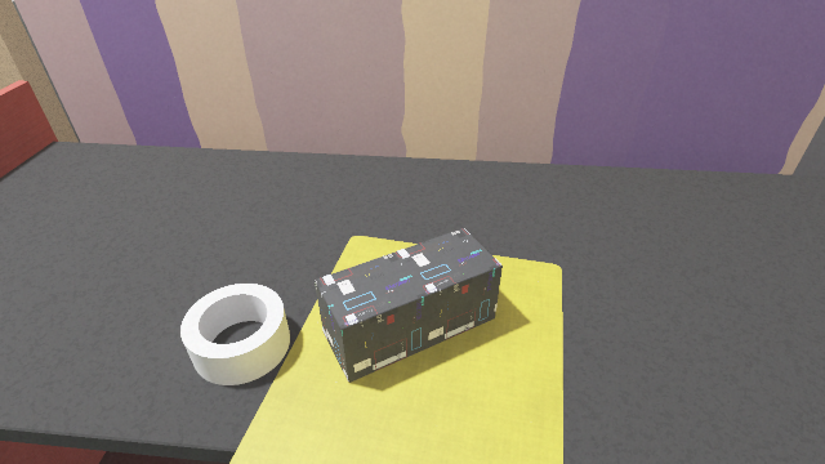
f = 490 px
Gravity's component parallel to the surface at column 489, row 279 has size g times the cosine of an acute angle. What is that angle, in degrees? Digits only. 1
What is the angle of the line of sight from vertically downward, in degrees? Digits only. 52
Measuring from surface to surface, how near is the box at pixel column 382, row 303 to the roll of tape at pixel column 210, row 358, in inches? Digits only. 1.6
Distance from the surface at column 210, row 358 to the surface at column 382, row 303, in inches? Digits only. 7.5
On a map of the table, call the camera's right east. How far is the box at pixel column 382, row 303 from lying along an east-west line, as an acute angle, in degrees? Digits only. 28
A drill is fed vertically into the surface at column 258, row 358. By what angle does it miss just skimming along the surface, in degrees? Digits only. 0
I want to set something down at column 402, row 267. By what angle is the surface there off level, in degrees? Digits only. 0
